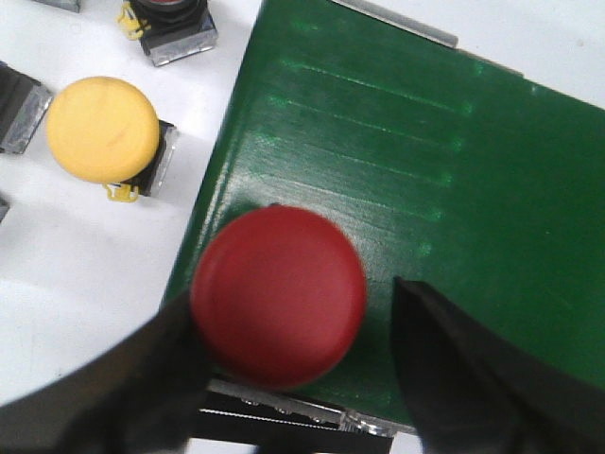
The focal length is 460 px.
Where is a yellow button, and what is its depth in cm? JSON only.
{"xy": [104, 123], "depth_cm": 16.4}
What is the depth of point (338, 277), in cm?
10.9
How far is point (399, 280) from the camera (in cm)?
12.2
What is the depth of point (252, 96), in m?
0.179
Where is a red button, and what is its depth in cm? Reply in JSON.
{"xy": [278, 288], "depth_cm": 10.6}
